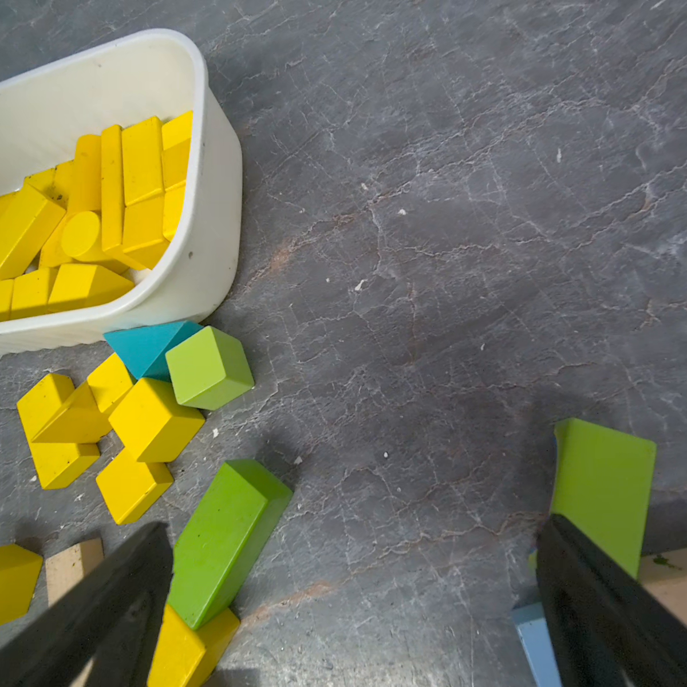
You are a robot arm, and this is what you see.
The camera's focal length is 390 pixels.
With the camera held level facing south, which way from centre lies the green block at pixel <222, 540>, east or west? East.
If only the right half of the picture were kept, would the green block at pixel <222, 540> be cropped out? Yes.
